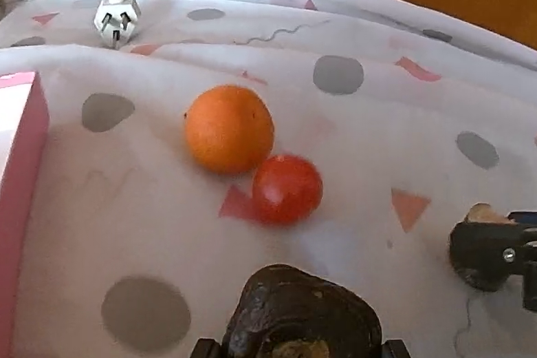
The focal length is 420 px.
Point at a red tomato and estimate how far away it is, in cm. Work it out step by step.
Pixel: (287, 190)
Edge pixels: (283, 226), (289, 154)
Size in the image = √((289 − 283)² + (226 − 154)²) = 72 px
Physical size ≈ 2.9 cm
Depth = focal length × physical size / size in the image = 420 × 2.9 / 72 = 16.9 cm
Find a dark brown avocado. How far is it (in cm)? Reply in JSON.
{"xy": [302, 350], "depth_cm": 11.0}
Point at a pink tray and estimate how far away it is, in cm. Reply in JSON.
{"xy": [5, 239], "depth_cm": 11.6}
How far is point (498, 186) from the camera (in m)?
0.23
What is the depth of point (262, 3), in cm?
32.8
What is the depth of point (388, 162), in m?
0.22
